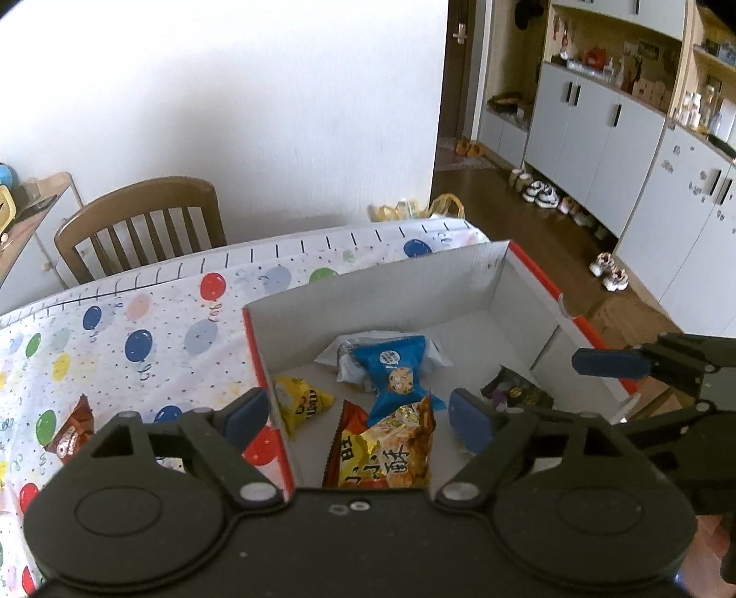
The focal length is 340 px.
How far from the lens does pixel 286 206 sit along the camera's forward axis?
111.3 centimetres

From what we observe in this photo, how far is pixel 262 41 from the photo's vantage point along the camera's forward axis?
68.8 cm

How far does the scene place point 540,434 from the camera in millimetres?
82

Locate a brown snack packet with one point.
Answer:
[69, 436]

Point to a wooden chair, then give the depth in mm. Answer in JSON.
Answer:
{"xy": [145, 197], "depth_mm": 607}

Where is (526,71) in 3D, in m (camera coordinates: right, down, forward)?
(1.288, -1.901, 1.964)

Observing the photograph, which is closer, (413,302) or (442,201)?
(413,302)

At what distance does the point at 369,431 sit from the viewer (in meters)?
0.241

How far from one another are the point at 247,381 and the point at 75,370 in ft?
0.841

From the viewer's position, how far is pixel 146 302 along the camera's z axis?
15.84 inches

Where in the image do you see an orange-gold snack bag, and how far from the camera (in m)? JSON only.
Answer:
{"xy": [386, 451], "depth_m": 0.228}

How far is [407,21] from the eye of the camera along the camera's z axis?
730 millimetres

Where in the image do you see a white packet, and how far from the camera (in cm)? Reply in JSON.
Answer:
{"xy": [340, 354], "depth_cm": 30.6}

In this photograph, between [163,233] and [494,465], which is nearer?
[494,465]

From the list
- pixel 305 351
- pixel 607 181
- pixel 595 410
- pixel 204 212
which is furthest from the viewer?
pixel 607 181

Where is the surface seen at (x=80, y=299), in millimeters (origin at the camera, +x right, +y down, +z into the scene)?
(-440, -23, 402)

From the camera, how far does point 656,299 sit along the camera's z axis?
1.292m

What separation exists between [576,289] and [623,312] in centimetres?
126.7

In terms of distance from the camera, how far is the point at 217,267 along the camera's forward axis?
44.7 cm

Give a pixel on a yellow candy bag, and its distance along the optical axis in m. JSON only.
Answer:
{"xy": [299, 405], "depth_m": 0.282}

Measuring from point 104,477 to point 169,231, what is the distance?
790mm

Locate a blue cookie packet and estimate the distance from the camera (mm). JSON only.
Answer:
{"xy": [393, 373], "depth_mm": 284}

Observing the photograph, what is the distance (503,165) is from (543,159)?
44.9cm
